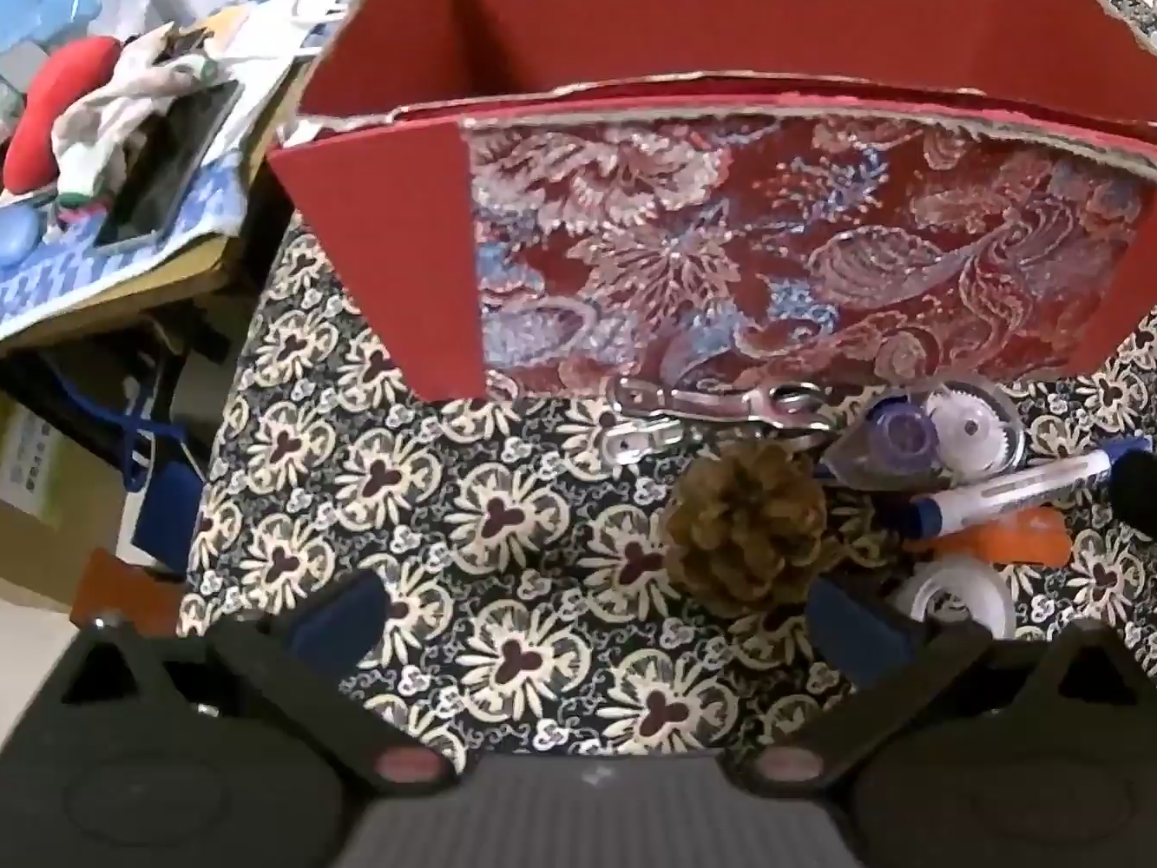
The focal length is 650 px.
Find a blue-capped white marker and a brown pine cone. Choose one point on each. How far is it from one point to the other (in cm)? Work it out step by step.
Blue-capped white marker: at (940, 514), depth ≈ 18.4 cm
Brown pine cone: at (747, 541), depth ≈ 17.9 cm
Gap in the image plane ≈ 6.6 cm
Depth gap = 18.4 − 17.9 = 0.5 cm
Total distance = √(gap in the image plane² + depth gap²) = √(6.6² + 0.5²) = 6.6 cm
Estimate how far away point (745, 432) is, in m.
0.222
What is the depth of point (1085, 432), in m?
0.216
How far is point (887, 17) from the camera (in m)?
0.267
